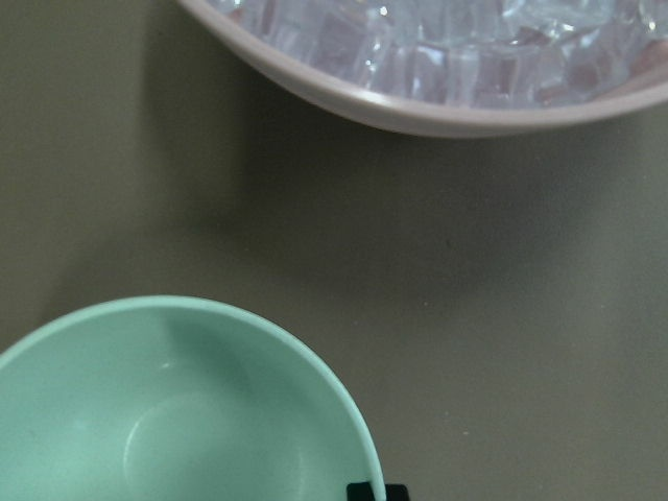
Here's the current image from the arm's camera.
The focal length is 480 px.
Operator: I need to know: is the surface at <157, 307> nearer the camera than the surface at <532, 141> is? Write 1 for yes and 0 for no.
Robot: 1
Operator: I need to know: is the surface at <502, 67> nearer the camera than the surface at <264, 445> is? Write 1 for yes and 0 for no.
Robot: 1
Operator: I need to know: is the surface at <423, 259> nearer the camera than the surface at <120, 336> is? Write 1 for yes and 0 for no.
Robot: 0
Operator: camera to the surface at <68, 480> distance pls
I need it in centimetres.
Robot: Approximately 16.6 centimeters.
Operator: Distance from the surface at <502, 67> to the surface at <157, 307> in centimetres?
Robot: Approximately 12.8 centimeters.
